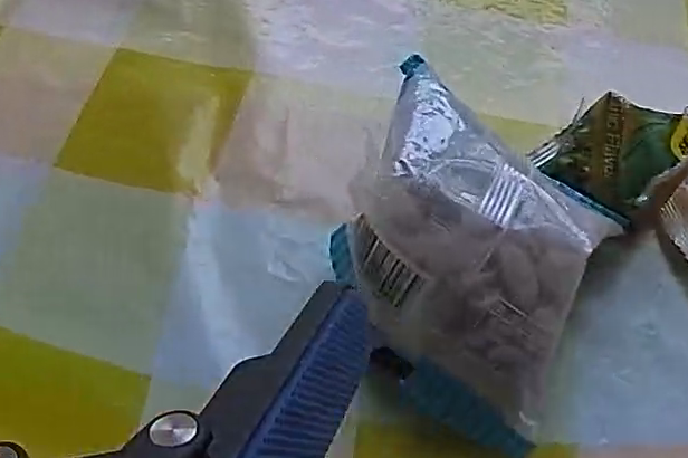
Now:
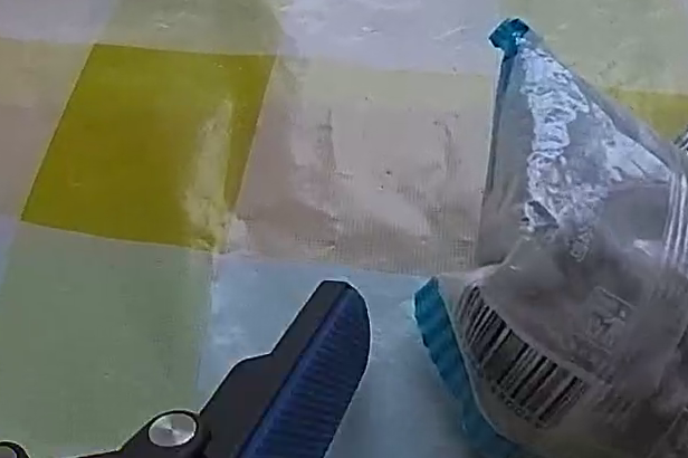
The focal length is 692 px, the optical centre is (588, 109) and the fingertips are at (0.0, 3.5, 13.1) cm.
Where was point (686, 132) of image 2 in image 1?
[540, 148]
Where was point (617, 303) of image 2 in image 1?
[443, 227]
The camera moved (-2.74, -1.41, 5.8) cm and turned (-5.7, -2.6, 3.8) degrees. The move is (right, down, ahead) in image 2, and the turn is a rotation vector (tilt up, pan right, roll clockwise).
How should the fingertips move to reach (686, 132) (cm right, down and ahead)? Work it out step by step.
Same point in image 1: (540, 148)
Lens distortion: small
With the camera's turn undone = (540, 148) rotated by (5.7, 2.6, -3.8) degrees = (572, 81)
Disparity in x = 572 − 686 = -114 px
Pixels from centre = 572 − 588 = -16 px
Depth = (focal length × move right − pixels from centre × move ahead) / disparity = (692 × (-2.74) − (-16) × 5.8) / (-114) = (-1896.08 − (-92.8)) / (-114) = -1803.28 / (-114) = 15.8 cm
Right of the camera = (x − centre x) × depth / focal length = (686 − 588) × 15.8 / 692 = 2.2 cm
Down from the camera = (y − centre y) × depth / focal length = (132 − 109) × 15.8 / 692 = 0.5 cm
From the fingertips = (right, down, depth) − fingertips = (2.2, 0.5, 15.8) − (0.0, 3.5, 13.1) = (2.2, -3.0, 2.7) cm
Between the fingers? no
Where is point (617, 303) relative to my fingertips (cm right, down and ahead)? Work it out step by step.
Same point in image 1: (443, 227)
Lens distortion: small
With the camera's turn undone = (443, 227) rotated by (5.7, 2.6, -3.8) degrees = (483, 165)
Disparity in y = 165 − 303 = -138 px
Pixels from centre = 165 − 109 = 56 px
Depth = (focal length × move down − pixels from centre × move ahead) / disparity = (692 × (-1.41) − 56 × 5.8) / (-138) = (-975.72 − 324.8) / (-138) = -1300.52 / (-138) = 9.4 cm
Right of the camera = (x − centre x) × depth / focal length = (617 − 588) × 9.4 / 692 = 0.4 cm
Down from the camera = (y − centre y) × depth / focal length = (303 − 109) × 9.4 / 692 = 2.6 cm
From the fingertips = (right, down, depth) − fingertips = (0.4, 2.6, 9.4) − (0.0, 3.5, 13.1) = (0.4, -0.9, -3.7) cm
Between the fingers? maybe
